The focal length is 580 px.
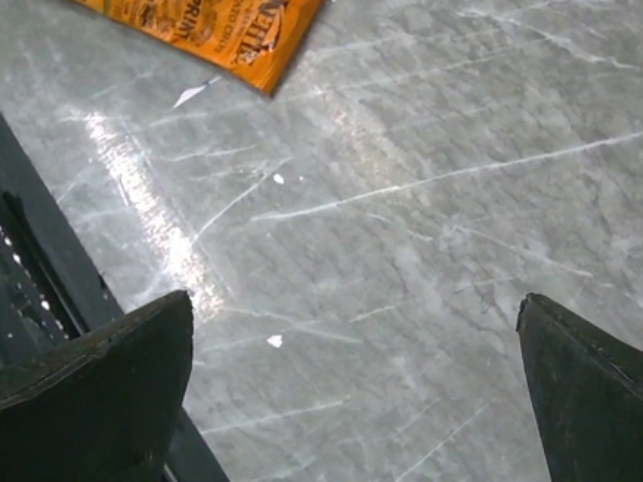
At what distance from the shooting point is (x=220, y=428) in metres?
0.379

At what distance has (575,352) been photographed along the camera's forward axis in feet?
0.343

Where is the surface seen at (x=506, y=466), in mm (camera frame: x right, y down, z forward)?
(115, 141, 354)

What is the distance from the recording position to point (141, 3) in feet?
1.313

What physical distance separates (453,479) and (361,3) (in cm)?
32.3

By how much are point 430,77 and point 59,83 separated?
0.259 m

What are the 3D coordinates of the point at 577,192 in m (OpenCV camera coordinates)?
(0.169, -0.032, 0.369)

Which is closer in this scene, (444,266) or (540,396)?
(540,396)

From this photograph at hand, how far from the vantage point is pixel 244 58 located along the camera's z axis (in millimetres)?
393

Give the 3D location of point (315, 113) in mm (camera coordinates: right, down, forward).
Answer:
(-3, -87, 397)

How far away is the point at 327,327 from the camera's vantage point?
0.378 meters

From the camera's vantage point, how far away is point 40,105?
0.422 meters

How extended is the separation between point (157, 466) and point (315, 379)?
0.821ft

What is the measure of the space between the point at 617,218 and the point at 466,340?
12.8 cm

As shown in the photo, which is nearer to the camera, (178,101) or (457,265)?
(457,265)

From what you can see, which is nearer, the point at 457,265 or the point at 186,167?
the point at 457,265

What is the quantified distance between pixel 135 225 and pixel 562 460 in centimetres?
34.1

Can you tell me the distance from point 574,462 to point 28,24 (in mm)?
458

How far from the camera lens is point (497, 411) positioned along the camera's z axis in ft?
1.177

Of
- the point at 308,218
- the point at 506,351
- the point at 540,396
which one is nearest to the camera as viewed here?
the point at 540,396

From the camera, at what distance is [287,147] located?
1.300 feet

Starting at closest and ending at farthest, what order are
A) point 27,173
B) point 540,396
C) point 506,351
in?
point 540,396 < point 506,351 < point 27,173

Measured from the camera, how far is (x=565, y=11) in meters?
0.385
